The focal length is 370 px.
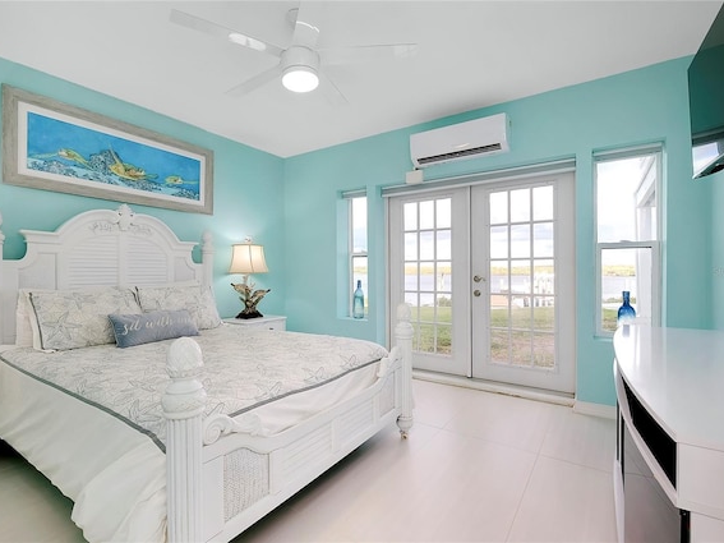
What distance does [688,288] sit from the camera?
2551 millimetres

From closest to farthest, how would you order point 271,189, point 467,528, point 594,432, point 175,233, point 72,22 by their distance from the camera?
1. point 467,528
2. point 72,22
3. point 594,432
4. point 175,233
5. point 271,189

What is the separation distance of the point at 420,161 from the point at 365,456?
99.3 inches

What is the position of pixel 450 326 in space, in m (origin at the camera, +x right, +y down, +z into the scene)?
(0.87, 0.55, 3.76)

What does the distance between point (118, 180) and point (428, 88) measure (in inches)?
102

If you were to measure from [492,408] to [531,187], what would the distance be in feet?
6.30

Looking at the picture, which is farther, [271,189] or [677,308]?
[271,189]

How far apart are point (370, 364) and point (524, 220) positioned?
6.77ft

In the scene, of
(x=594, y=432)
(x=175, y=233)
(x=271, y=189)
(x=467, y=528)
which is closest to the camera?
(x=467, y=528)

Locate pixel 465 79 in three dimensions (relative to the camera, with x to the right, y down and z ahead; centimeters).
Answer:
(76, -141, 279)

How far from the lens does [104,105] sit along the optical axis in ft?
9.41

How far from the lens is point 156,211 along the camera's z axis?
10.7 feet

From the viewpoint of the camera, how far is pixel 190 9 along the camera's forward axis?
6.55ft

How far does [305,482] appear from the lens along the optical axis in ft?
5.47

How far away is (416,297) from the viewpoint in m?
3.97

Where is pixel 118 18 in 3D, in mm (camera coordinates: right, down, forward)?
(-1373, -1421, 2059)

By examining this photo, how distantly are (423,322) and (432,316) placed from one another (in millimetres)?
128

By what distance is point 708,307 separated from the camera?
2.49 metres

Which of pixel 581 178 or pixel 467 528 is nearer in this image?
pixel 467 528

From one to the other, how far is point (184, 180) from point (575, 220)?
11.3ft

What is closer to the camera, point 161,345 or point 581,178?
point 161,345

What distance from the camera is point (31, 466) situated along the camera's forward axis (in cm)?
205

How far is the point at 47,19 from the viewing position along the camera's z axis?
206cm
